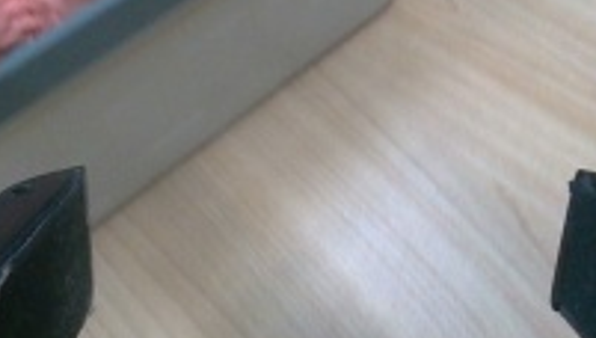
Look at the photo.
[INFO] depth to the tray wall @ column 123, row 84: 19 cm
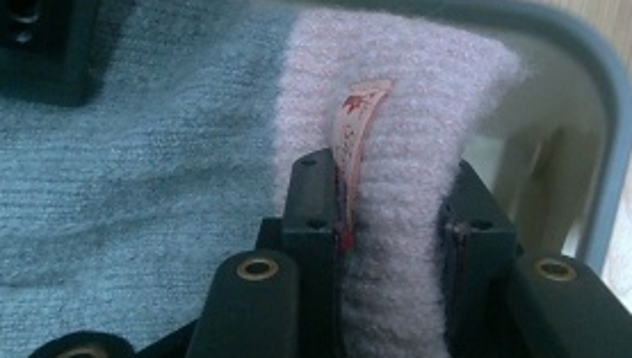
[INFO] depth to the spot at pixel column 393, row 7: 17 cm
